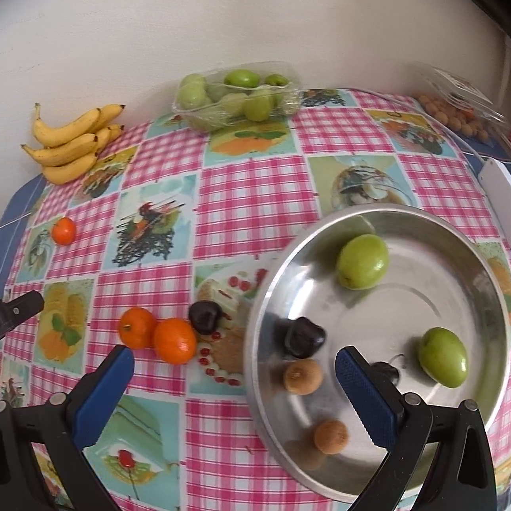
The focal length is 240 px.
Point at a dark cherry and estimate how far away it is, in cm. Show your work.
Location: (303, 338)
Opposite edges: (292, 355), (313, 323)
Apparent size = sqrt((313 - 292)^2 + (355 - 323)^2) = 38 px
Physical size ≈ 2.7 cm
Depth = focal length * physical size / apparent size = 240 * 2.7 / 38 = 17.1 cm
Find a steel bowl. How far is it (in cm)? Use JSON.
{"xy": [438, 281], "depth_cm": 16.1}
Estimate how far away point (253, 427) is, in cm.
16.0
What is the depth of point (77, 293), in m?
0.254
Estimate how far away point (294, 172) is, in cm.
24.3
